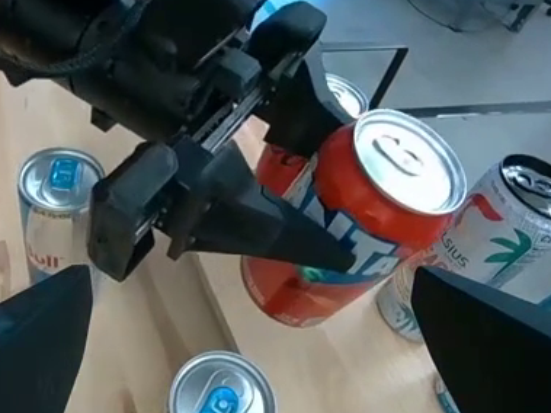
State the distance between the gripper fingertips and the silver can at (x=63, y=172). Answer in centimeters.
approx 21.1 cm
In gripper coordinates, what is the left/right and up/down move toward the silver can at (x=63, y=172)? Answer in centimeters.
10.6 cm left, 2.4 cm down
